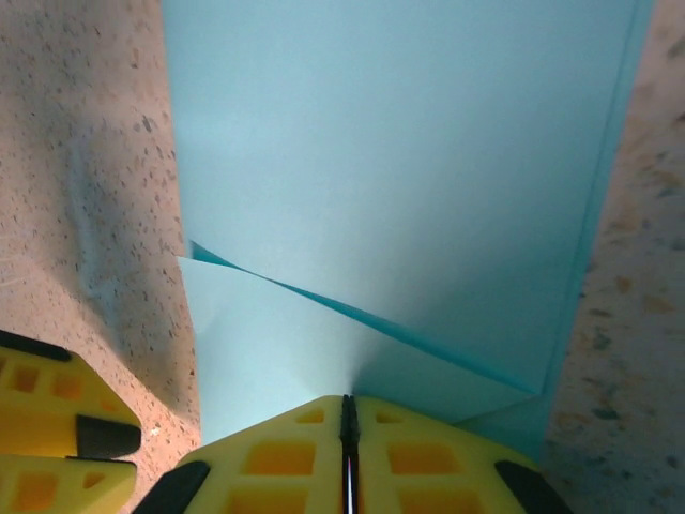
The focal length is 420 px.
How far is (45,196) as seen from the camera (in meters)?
0.186

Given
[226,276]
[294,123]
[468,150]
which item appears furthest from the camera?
[226,276]

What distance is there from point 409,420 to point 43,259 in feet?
0.695

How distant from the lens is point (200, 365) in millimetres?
136

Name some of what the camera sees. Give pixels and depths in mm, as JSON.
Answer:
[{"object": "paper", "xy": [396, 161], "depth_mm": 75}]

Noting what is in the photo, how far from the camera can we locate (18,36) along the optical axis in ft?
0.526

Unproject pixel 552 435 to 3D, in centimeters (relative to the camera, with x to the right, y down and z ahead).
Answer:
(3.5, 2.9, 6.9)

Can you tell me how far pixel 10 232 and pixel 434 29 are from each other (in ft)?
0.868

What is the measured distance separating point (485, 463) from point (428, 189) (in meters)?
0.044

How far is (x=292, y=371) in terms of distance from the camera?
108mm

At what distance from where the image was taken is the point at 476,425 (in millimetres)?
78

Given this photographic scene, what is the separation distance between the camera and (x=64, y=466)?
0.120 m

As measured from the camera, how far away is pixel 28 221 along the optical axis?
0.209 m

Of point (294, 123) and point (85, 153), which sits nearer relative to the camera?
point (294, 123)

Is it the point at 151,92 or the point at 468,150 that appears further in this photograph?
the point at 151,92

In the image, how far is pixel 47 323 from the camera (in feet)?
0.762

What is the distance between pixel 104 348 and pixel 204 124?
0.132 m

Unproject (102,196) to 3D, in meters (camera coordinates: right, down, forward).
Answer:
(-0.087, -0.023, 0.150)
